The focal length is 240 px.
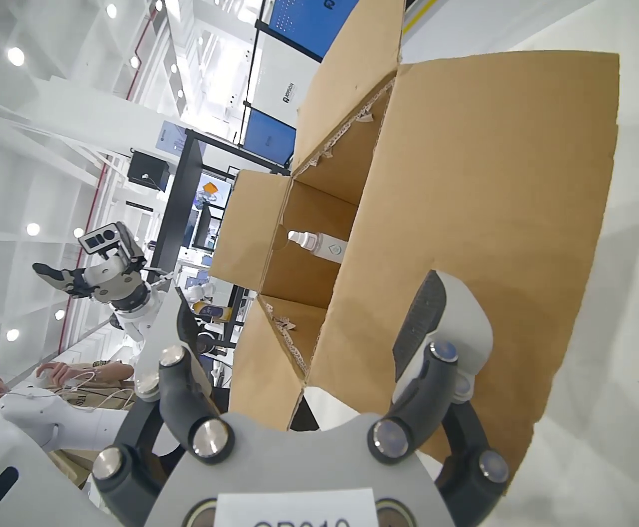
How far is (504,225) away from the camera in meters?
0.127

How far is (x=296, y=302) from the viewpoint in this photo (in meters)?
0.500

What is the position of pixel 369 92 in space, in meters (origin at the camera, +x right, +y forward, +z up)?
(0.052, 0.196, 0.150)

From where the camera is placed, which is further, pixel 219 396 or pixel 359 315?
pixel 219 396

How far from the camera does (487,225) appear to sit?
0.132m

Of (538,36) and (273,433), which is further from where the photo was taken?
(538,36)

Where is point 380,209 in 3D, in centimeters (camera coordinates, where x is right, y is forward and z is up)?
(5.1, 17.3, 4.1)

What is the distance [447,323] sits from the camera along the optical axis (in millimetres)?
77

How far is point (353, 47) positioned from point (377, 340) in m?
0.283

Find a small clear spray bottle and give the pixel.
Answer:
(319, 244)

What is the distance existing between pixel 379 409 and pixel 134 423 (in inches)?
5.95

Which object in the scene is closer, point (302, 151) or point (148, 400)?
point (148, 400)

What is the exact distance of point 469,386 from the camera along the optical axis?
0.250ft

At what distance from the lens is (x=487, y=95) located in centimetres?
13.3

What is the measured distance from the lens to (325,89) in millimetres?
299

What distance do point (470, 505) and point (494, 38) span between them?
1.723m

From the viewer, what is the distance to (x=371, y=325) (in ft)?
0.576

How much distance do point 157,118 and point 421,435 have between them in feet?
14.147
